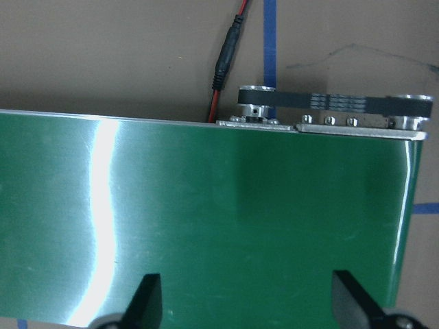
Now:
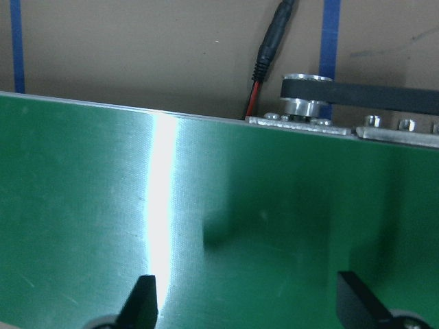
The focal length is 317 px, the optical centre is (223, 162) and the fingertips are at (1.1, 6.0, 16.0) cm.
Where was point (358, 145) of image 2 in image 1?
[298, 137]
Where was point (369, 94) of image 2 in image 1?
[303, 100]
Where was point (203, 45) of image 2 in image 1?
[168, 61]
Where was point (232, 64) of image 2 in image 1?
[194, 76]
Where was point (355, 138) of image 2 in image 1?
[296, 132]
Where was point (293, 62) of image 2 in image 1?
[244, 73]
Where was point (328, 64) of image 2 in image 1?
[270, 74]
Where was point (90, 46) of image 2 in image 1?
[63, 63]
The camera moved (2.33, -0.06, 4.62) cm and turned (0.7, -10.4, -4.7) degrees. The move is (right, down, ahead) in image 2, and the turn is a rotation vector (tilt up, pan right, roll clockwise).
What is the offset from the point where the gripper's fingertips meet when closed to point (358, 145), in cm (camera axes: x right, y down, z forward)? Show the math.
Match in image 1: (298, 137)
Lens distortion: small
With the camera's turn undone = (298, 137) rotated by (-0.7, 10.4, 4.7) degrees = (364, 149)
Parallax in x = 364 - 358 = 6 px, too small to triangulate
Estimated depth ≈ 14.0 cm
Right of the camera = (x - centre x) × depth / focal length = (358 - 223) × 14.0 / 317 = 6.0 cm
Down from the camera = (y - centre y) × depth / focal length = (145 - 162) × 14.0 / 317 = -0.8 cm
From the fingertips = (right, down, depth) - fingertips = (6.0, -0.8, 14.0) - (1.1, 6.0, 16.0) = (4.9, -6.8, -2.0) cm
Is that point where the fingertips would close? no
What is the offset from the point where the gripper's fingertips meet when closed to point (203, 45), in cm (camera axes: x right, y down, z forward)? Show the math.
Match in image 1: (168, 61)
Lens distortion: small
With the camera's turn undone = (168, 61) rotated by (-0.7, 10.4, 4.7) degrees = (234, 65)
Parallax in x = 234 - 203 = 31 px
Pixels from centre = 234 - 223 = 11 px
Depth = (focal length × move right - pixels from centre × move ahead) / parallax = (317 × 2.33 - 11 × 4.62) / 31 = (738.61 - 50.82) / 31 = 687.79 / 31 = 22.2 cm
Right of the camera = (x - centre x) × depth / focal length = (203 - 223) × 22.2 / 317 = -1.4 cm
Down from the camera = (y - centre y) × depth / focal length = (45 - 162) × 22.2 / 317 = -8.2 cm
From the fingertips = (right, down, depth) - fingertips = (-1.4, -8.2, 22.2) - (1.1, 6.0, 16.0) = (-2.5, -14.2, 6.2) cm
Is that point where the fingertips would close? no
